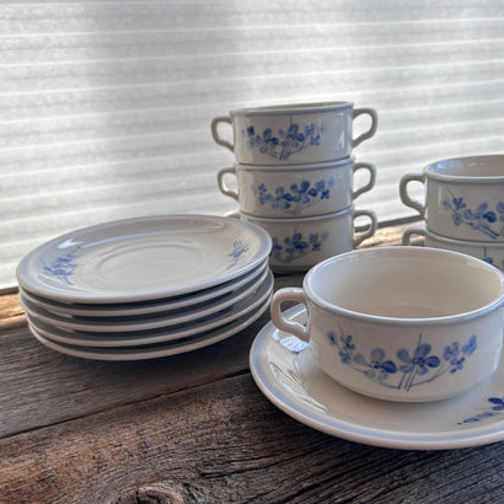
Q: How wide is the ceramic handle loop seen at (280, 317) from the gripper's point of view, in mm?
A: 21 mm
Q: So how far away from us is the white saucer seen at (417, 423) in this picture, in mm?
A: 383 mm
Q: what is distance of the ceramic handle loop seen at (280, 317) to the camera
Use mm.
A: 435 mm
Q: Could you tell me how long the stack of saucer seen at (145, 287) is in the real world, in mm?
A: 158 mm
